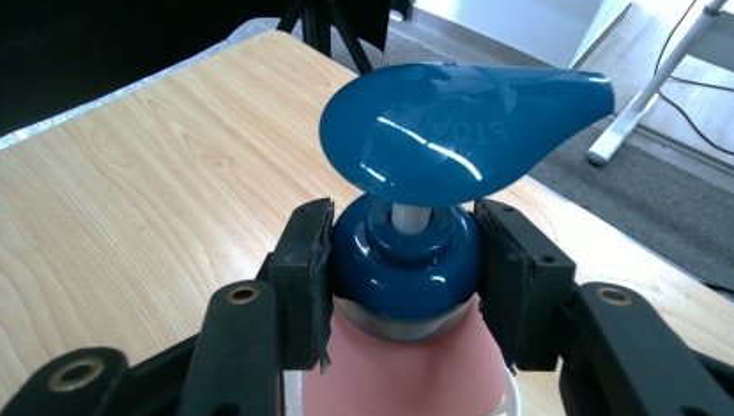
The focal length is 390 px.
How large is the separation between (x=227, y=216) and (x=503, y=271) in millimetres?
299

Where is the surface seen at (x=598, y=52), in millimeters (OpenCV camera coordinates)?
(984, -662, 1614)

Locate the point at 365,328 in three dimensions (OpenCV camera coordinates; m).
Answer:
(0.000, 0.028, 0.089)

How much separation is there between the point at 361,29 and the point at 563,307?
1427mm

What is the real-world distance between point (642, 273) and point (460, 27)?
1.521 metres

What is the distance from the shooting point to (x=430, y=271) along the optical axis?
3.19 inches

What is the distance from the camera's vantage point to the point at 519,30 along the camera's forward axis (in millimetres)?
1455

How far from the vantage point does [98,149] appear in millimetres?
381

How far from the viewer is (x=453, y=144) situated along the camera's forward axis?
0.058 metres

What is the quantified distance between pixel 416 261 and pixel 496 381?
0.051 metres

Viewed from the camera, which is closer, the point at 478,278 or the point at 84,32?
the point at 478,278

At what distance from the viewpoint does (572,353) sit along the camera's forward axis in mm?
67

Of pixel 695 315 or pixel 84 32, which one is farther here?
pixel 84 32

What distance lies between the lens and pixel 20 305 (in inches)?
11.24

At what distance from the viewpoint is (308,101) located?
1.432 feet

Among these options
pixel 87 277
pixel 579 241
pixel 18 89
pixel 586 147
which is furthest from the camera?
pixel 586 147

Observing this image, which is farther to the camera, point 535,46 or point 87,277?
point 535,46

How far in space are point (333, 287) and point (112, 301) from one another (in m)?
0.276

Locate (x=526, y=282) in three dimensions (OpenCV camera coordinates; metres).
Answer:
(0.030, 0.014, 0.073)

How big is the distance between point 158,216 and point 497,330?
12.98 inches

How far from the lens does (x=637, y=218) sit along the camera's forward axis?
114.1 centimetres

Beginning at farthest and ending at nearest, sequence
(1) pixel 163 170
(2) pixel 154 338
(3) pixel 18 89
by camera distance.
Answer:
(3) pixel 18 89
(1) pixel 163 170
(2) pixel 154 338

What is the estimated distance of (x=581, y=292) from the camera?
6.7 cm
